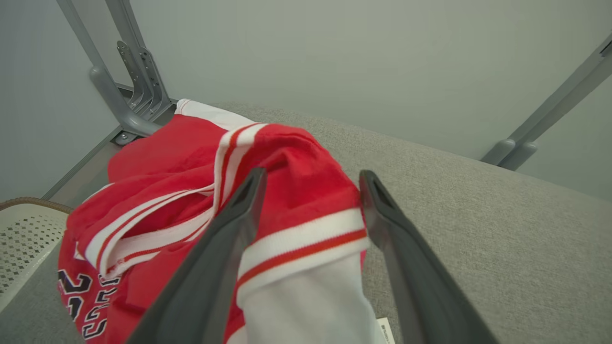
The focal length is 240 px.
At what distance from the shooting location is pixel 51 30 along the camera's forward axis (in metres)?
0.379

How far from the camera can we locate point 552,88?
0.428m

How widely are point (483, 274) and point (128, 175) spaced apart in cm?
31.8

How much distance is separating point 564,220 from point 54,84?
0.802 metres

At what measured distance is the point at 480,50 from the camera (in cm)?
40.0

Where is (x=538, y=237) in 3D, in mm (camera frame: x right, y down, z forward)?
(233, 74, 220)

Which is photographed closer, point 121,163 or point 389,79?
point 121,163

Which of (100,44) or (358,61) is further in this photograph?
(100,44)

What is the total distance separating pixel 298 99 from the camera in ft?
1.775

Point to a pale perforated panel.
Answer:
(24, 234)

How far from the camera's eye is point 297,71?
48.0cm

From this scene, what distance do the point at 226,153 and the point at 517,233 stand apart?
280mm

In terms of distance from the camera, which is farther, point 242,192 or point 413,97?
point 413,97

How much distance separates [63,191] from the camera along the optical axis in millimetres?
485

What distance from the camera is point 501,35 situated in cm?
37.5

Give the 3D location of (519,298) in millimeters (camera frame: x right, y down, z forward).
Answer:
(175, 111, 180)

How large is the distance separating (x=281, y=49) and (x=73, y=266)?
0.433 m

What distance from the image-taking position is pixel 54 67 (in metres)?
0.402

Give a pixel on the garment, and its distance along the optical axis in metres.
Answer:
(168, 157), 0.220 metres
